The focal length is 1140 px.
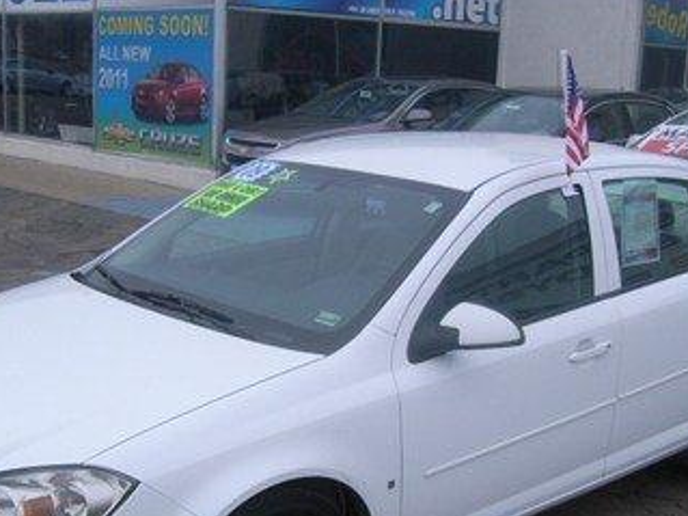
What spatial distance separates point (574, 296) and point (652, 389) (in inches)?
23.9

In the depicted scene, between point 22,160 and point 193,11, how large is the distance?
4.68 metres

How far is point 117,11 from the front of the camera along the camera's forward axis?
1600 centimetres

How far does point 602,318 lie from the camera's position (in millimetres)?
4233

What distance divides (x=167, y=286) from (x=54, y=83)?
1433cm

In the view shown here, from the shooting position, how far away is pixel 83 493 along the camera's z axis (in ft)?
9.64

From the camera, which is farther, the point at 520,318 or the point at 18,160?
the point at 18,160

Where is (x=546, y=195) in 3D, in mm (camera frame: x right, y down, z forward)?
(746, -228, 4226)

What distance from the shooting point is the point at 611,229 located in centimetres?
442

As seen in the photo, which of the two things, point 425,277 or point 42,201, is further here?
point 42,201

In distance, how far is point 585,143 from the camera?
4514 mm

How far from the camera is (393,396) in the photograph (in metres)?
3.50

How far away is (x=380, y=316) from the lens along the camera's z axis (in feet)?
11.8

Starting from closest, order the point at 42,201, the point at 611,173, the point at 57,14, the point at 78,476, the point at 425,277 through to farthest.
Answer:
the point at 78,476 → the point at 425,277 → the point at 611,173 → the point at 42,201 → the point at 57,14

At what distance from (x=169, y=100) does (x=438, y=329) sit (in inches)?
477

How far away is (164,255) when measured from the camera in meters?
4.41

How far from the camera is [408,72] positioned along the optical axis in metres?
16.8

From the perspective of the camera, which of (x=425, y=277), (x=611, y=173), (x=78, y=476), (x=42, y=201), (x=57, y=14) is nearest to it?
(x=78, y=476)

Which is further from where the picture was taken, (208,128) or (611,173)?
(208,128)

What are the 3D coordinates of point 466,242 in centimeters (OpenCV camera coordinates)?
(41, -5, 385)

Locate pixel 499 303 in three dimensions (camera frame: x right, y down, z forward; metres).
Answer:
(0.53, 0.16, 3.93)

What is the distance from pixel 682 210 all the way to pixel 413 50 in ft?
40.0

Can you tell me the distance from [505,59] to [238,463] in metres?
15.6
